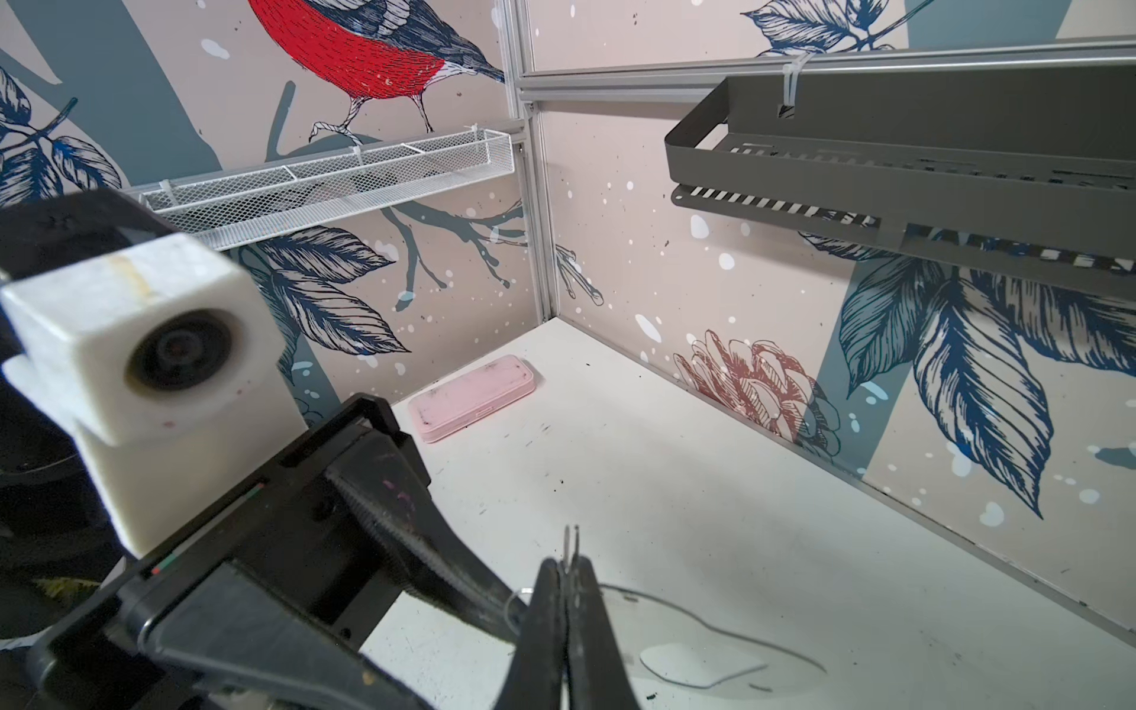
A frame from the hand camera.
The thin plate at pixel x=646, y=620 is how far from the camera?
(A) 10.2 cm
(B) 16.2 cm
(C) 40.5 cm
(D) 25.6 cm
(C) 40.5 cm
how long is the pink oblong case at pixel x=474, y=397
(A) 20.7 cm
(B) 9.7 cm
(A) 20.7 cm
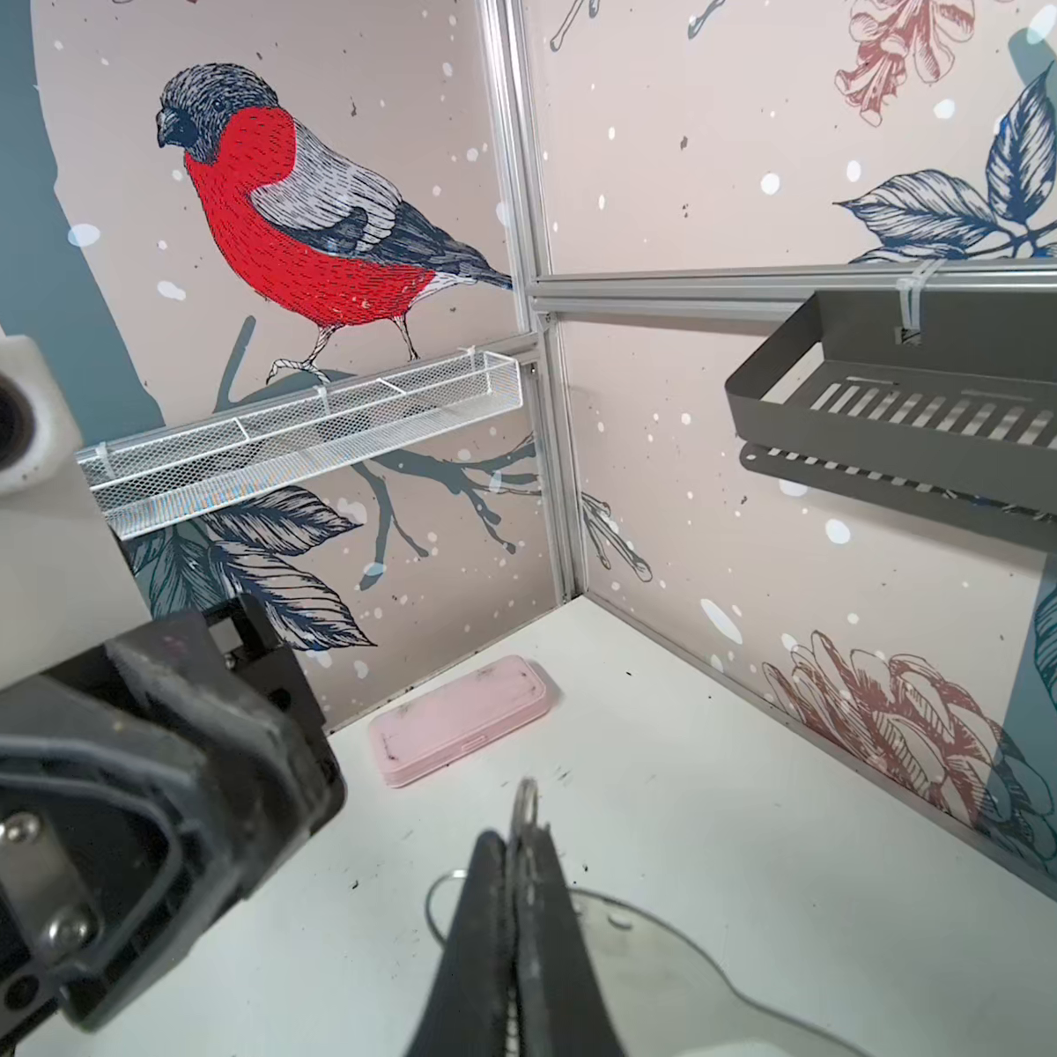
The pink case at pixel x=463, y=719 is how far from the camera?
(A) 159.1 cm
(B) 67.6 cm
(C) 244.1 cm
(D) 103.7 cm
(B) 67.6 cm
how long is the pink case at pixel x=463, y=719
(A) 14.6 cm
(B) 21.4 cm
(B) 21.4 cm
